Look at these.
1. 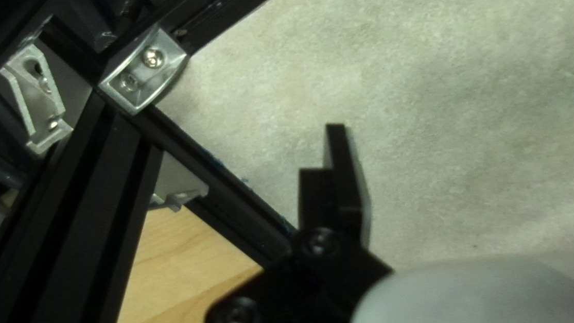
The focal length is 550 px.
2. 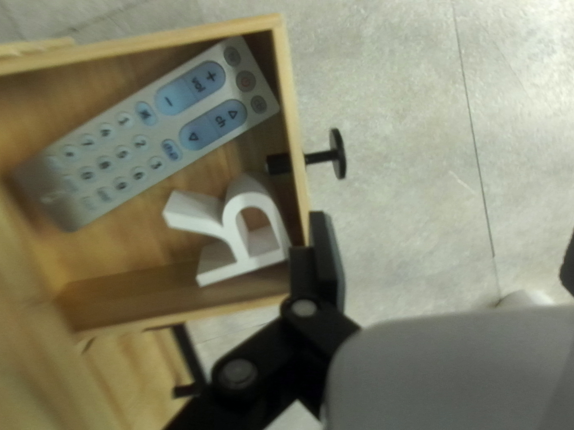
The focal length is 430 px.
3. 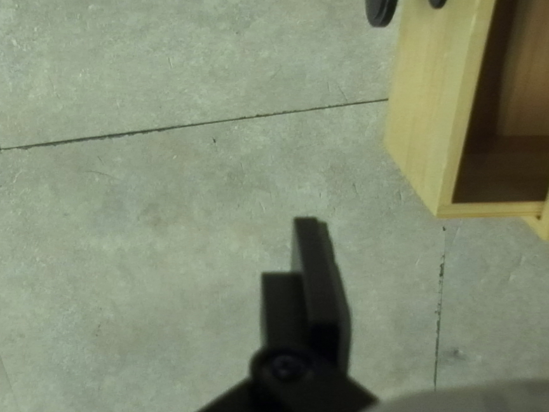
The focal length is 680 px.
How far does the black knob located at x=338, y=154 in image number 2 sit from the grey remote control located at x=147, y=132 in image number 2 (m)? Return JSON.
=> {"value_m": 0.108}
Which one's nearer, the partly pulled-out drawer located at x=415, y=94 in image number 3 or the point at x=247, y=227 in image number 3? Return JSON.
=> {"value": "partly pulled-out drawer located at x=415, y=94 in image number 3"}
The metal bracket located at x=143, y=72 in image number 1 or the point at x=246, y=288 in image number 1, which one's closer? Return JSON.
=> {"value": "point at x=246, y=288 in image number 1"}
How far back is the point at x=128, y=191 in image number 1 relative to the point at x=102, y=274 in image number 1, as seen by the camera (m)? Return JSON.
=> {"value_m": 0.028}
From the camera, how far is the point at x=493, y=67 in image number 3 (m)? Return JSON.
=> {"value_m": 0.303}
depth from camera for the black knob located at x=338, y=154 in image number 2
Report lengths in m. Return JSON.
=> {"value_m": 0.249}
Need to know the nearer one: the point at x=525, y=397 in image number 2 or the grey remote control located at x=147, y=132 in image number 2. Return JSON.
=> {"value": "point at x=525, y=397 in image number 2"}
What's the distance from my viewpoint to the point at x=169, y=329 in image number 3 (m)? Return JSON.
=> {"value_m": 0.456}
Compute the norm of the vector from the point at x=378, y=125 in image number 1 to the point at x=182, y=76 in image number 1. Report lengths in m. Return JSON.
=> {"value_m": 0.092}
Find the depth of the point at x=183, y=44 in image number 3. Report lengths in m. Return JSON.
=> {"value_m": 0.365}
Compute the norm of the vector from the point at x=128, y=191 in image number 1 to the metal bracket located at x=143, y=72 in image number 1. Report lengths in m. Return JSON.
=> {"value_m": 0.051}
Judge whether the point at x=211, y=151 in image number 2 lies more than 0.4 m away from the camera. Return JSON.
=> {"value": false}
